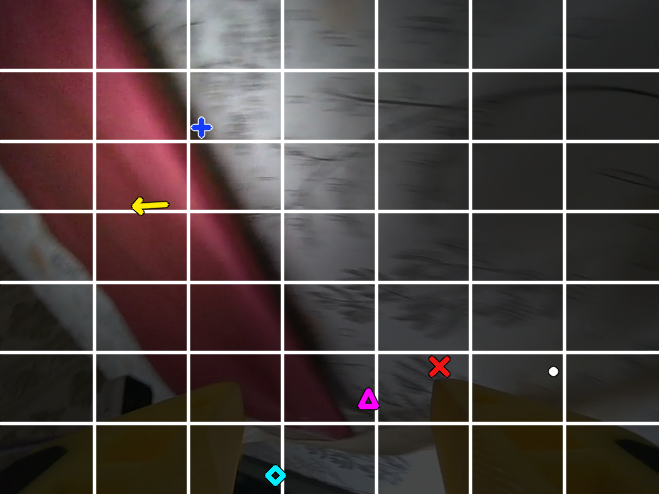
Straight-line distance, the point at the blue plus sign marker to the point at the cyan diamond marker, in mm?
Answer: 330 millimeters
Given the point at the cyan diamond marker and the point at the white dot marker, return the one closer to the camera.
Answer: the point at the white dot marker
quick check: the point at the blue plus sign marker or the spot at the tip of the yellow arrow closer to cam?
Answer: the point at the blue plus sign marker
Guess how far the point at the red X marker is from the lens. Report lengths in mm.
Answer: 154 millimeters
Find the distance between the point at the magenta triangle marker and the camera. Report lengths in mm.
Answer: 198 millimeters
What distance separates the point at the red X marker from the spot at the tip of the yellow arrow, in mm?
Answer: 152 millimeters
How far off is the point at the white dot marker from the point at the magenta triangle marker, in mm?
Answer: 97 millimeters
